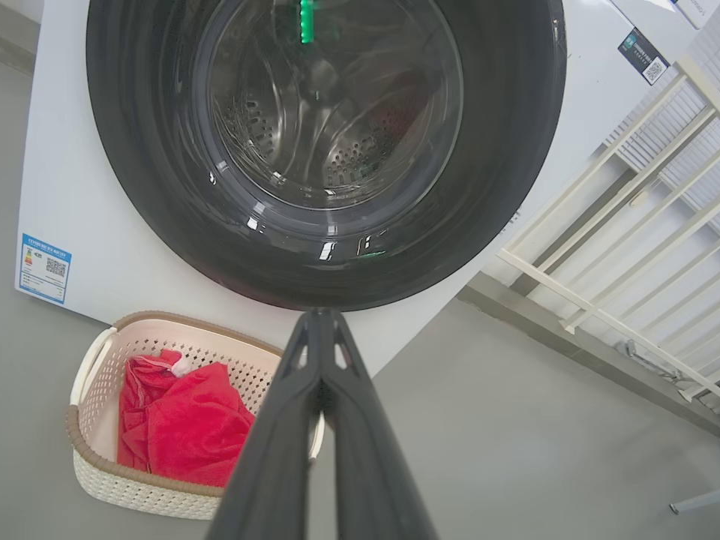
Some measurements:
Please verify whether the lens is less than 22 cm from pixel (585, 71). nope
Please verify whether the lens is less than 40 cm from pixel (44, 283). nope
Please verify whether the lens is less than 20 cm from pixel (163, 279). nope
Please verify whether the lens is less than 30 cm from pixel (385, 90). nope
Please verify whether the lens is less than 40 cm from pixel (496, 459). nope
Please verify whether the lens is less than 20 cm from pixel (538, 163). nope
